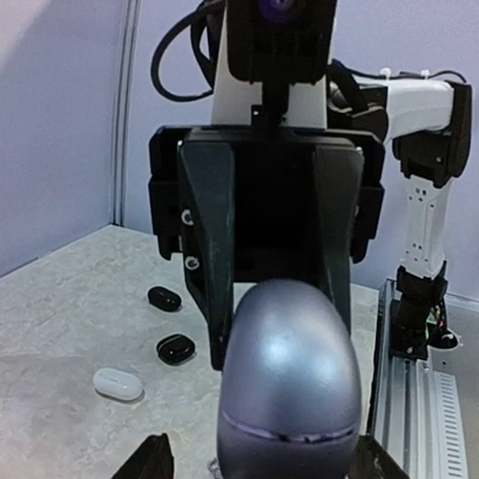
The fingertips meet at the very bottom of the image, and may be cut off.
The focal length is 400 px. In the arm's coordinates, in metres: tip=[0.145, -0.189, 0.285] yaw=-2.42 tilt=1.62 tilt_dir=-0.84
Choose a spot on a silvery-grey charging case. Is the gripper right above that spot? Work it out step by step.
Silvery-grey charging case: at (288, 398)
Going straight down, the gripper lands at: (259, 457)
Error right in the picture ≈ -0.001 m
Error up in the picture ≈ -0.018 m (measured parallel to the ground, though from here the point appears above the landing spot)
Picture right, in the arm's axes = (cos(yaw), sin(yaw)) = (cos(-2.42), sin(-2.42)) = (-0.751, -0.661)
Picture up, in the arm's axes = (-sin(yaw), cos(yaw)) = (0.661, -0.751)
Move = error right × picture right + error up × picture up = -0.001 × (-0.751, -0.661) + (-0.018) × (0.661, -0.751) = (-0.011, 0.014) m
Target = tip + move = (0.145, -0.189) + (-0.011, 0.014) = (0.134, -0.175) m
Length of the move = √((-0.011)² + 0.014²) = 0.018 m
Lined up (within 0.02 m)? 0.018 < 0.02, so yes
